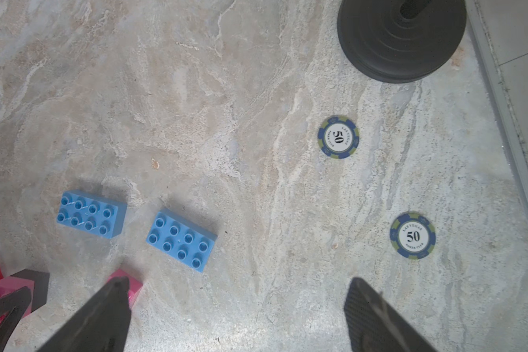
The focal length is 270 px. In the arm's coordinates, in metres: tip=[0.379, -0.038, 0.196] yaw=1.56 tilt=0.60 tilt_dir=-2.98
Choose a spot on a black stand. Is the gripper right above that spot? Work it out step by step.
Black stand: pixel (400, 27)
Going straight down, the gripper lands at: (257, 214)
Error right in the picture ≈ 0.137 m
Error up in the picture ≈ 0.168 m
Picture right, in the arm's axes = (cos(yaw), sin(yaw)) = (cos(1.56), sin(1.56)) = (0.011, 1.000)
Picture up, in the arm's axes = (-sin(yaw), cos(yaw)) = (-1.000, 0.011)
Move = error right · picture right + error up · picture up = 0.137 · (0.011, 1.000) + 0.168 · (-1.000, 0.011) = (-0.166, 0.139) m
Target = tip + move = (0.379, -0.038) + (-0.166, 0.139) = (0.213, 0.101) m
Distance to move = √((-0.166)² + 0.139²) = 0.217 m
Lined up (within 0.02 m)? 0.217 ≥ 0.02, so no
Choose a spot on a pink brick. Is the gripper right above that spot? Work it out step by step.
Pink brick: pixel (137, 285)
Going straight down, the gripper lands at: (257, 214)
Error right in the picture ≈ -0.126 m
Error up in the picture ≈ -0.069 m
Picture right, in the arm's axes = (cos(yaw), sin(yaw)) = (cos(1.56), sin(1.56)) = (0.011, 1.000)
Picture up, in the arm's axes = (-sin(yaw), cos(yaw)) = (-1.000, 0.011)
Move = error right · picture right + error up · picture up = -0.126 · (0.011, 1.000) + (-0.069) · (-1.000, 0.011) = (0.068, -0.127) m
Target = tip + move = (0.379, -0.038) + (0.068, -0.127) = (0.447, -0.165) m
Distance to move = √(0.068² + (-0.127)²) = 0.144 m
Lined up (within 0.02 m)? 0.144 ≥ 0.02, so no
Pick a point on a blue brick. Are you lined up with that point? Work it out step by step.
Blue brick: pixel (176, 235)
Going straight down, the gripper lands at: (257, 214)
Error right in the picture ≈ -0.079 m
Error up in the picture ≈ -0.018 m
Picture right, in the arm's axes = (cos(yaw), sin(yaw)) = (cos(1.56), sin(1.56)) = (0.011, 1.000)
Picture up, in the arm's axes = (-sin(yaw), cos(yaw)) = (-1.000, 0.011)
Move = error right · picture right + error up · picture up = -0.079 · (0.011, 1.000) + (-0.018) · (-1.000, 0.011) = (0.017, -0.079) m
Target = tip + move = (0.379, -0.038) + (0.017, -0.079) = (0.396, -0.117) m
Distance to move = √(0.017² + (-0.079)²) = 0.081 m
Lined up (within 0.02 m)? 0.081 ≥ 0.02, so no
